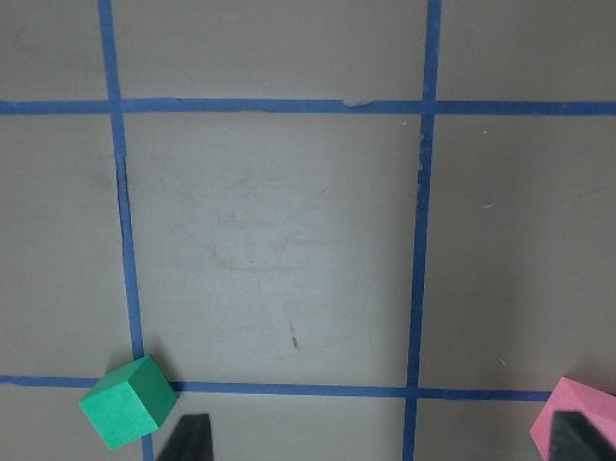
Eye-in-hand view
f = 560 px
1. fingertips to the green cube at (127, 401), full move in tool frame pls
7.3 inches to the left; 4.3 inches down; 10.4 inches forward
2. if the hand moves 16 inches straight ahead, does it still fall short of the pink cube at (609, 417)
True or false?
False
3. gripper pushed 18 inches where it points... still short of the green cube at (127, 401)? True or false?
False
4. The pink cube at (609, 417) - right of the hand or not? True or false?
True
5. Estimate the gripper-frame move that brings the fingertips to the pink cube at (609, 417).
7.5 inches to the right; 4.6 inches down; 10.1 inches forward
